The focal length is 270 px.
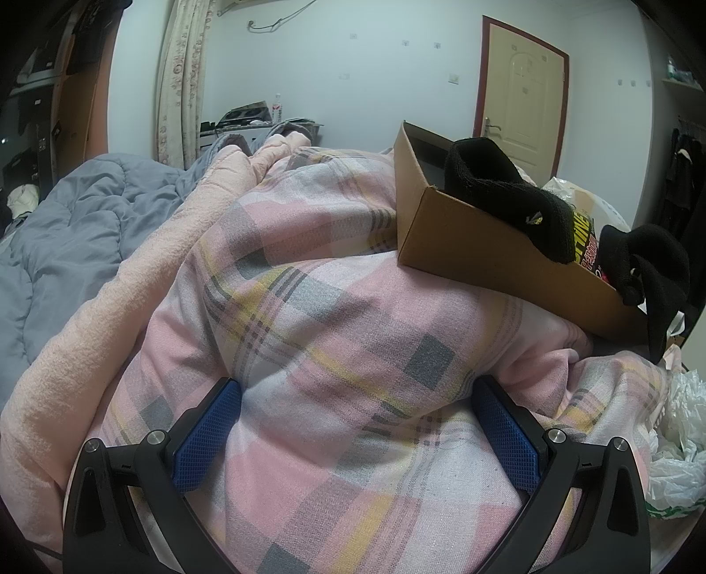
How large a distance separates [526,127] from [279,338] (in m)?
2.493

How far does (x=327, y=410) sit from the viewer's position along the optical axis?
0.260 feet

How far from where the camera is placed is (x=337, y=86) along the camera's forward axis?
59.48 inches

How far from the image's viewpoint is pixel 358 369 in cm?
8.0

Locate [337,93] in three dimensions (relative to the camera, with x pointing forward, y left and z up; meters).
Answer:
(1.543, 0.129, 1.490)

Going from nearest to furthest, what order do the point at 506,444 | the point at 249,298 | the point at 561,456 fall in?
the point at 561,456 < the point at 506,444 < the point at 249,298

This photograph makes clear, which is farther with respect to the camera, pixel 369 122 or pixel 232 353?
pixel 369 122

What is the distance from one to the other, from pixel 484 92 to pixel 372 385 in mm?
2353

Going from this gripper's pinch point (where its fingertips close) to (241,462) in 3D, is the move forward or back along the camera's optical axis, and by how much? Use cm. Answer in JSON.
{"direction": "back", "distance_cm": 5.6}

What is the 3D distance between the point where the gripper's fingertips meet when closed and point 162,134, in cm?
167.6

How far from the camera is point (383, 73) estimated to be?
145.9 cm

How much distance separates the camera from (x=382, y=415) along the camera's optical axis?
0.079 m

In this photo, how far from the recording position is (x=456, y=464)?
0.243 ft

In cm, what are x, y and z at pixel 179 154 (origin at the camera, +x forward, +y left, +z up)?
(115.8, 100.6, 84.2)

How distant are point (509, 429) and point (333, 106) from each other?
2.105 m

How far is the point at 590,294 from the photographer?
3.65 inches

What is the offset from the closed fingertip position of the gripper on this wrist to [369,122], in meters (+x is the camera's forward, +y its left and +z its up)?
(1.526, -0.099, 1.324)

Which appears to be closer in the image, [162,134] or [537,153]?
[162,134]

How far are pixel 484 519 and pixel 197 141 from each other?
6.267 feet

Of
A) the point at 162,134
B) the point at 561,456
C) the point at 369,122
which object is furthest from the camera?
the point at 369,122

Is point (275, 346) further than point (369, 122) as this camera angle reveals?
No

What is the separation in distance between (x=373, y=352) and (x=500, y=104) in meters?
2.385

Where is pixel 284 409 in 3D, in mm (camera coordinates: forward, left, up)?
(82, 23, -35)

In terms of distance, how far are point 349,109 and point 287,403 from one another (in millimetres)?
2075

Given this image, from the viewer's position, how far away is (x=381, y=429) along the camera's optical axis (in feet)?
0.262

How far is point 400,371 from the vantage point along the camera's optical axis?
81mm

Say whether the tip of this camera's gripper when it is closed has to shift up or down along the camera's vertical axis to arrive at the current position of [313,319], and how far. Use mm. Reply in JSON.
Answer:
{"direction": "up", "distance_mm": 29}
